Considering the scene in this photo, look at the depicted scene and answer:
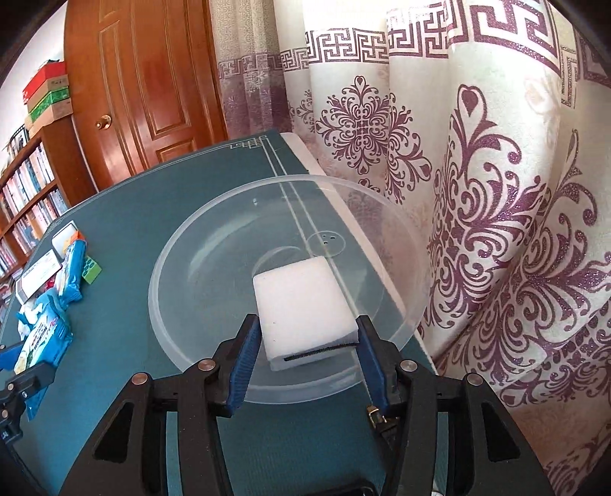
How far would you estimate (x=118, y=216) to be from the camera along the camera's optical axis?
32.4cm

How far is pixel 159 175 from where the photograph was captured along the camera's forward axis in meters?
0.416

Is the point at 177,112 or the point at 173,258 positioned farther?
the point at 177,112

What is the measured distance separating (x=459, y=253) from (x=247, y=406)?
155 millimetres

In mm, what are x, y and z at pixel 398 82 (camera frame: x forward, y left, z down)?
(146, -77, -149)

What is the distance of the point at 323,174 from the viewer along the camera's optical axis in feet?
1.092

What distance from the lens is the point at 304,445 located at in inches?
4.28

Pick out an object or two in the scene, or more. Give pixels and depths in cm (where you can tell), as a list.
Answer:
- white sponge block (302, 305): 11.5 cm
- patterned curtain (497, 229): 7.7 cm
- cracker packet (42, 340)

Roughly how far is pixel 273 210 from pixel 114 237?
26.7 cm

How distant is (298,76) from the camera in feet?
1.181

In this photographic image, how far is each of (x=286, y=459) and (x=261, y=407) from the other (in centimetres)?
4.0

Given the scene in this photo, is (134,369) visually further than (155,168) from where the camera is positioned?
No

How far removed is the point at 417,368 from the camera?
0.073m

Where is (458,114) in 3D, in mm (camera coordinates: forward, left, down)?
(74, -68, -65)

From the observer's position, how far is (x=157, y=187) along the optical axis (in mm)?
370

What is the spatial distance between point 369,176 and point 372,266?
0.638ft

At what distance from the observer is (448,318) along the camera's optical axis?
0.122 metres

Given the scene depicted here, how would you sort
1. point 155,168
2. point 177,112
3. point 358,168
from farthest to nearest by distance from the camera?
point 177,112
point 155,168
point 358,168
